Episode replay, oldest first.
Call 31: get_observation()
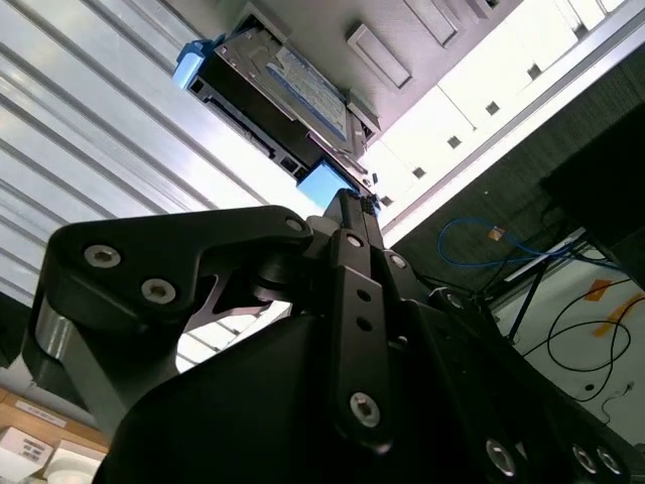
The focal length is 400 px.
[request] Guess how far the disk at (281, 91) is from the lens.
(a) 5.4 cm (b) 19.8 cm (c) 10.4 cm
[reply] (b)
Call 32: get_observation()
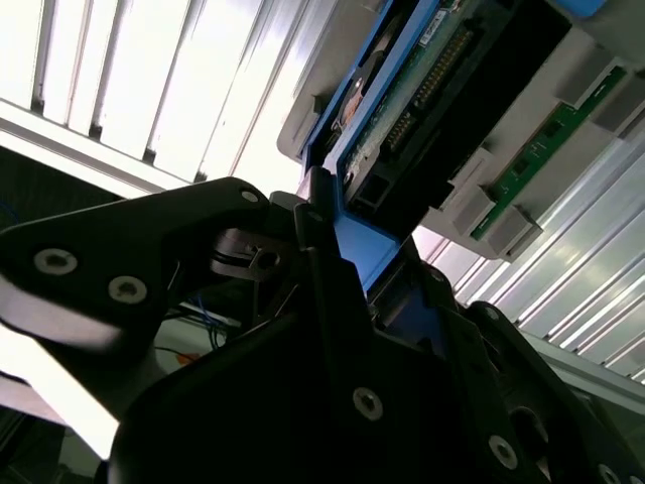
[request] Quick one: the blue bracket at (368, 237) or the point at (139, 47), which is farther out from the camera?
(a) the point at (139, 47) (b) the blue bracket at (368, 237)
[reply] (a)
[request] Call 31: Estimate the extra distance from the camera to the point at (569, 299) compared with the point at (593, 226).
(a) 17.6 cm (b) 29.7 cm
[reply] (b)
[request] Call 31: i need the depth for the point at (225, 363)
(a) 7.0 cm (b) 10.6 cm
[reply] (a)
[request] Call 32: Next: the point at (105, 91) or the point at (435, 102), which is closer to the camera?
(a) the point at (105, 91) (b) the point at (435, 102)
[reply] (b)
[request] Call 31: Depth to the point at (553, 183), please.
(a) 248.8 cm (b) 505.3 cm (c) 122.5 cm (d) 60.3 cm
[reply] (c)
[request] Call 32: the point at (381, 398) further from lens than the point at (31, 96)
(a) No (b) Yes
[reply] (a)
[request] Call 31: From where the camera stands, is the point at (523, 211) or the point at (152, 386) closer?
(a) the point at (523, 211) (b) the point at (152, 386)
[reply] (b)
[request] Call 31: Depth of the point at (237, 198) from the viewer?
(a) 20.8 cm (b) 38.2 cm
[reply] (b)
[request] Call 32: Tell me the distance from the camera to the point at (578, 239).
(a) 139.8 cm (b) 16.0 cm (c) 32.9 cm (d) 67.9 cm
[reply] (c)
